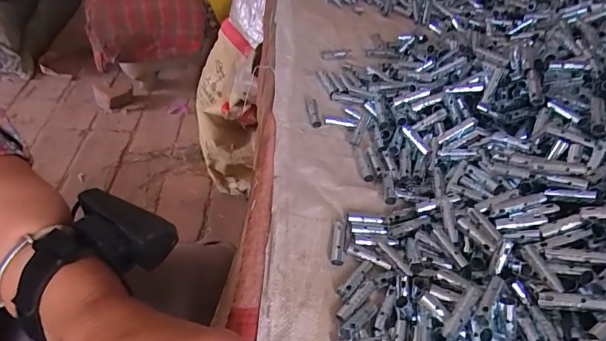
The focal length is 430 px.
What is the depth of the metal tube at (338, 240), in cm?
36.5
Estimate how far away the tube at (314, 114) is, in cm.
48.2
